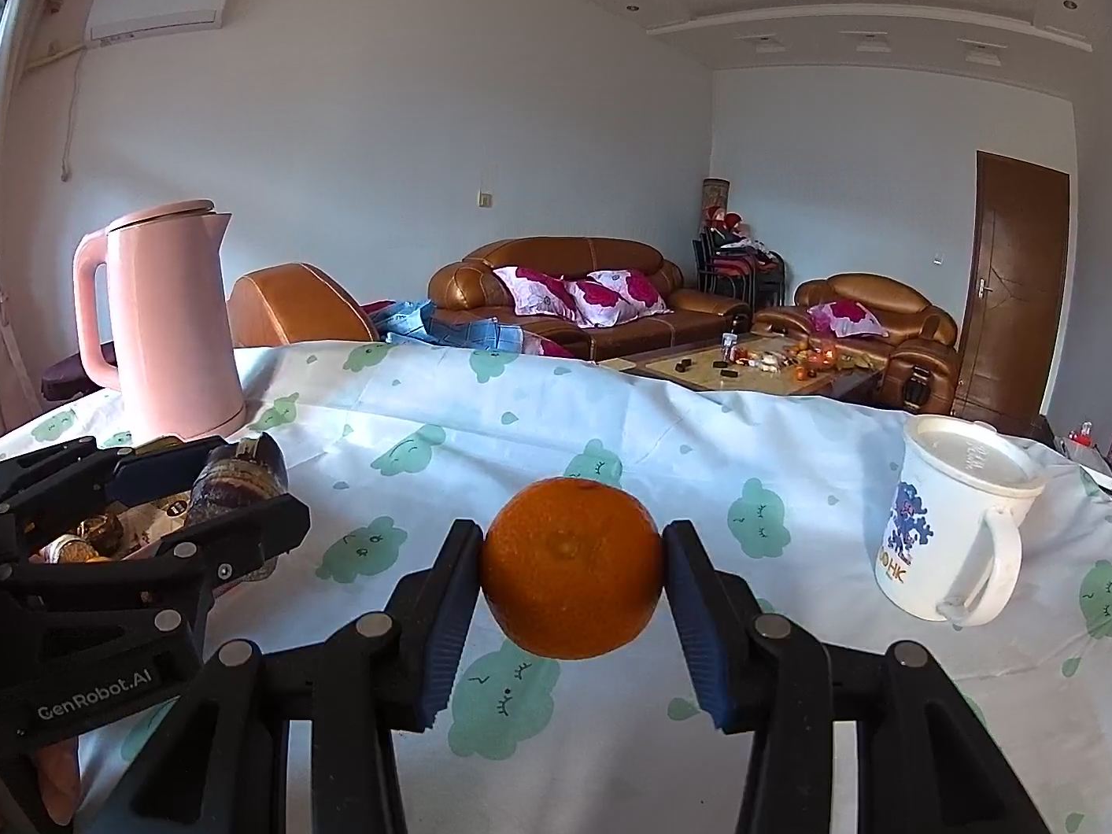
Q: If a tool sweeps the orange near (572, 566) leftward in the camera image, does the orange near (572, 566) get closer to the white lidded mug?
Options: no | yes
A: no
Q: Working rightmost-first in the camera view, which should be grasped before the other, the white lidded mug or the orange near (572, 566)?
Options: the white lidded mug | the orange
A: the white lidded mug
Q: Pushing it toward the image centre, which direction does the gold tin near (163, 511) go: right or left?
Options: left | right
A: right
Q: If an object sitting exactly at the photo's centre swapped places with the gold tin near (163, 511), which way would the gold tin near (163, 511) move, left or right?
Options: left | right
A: right
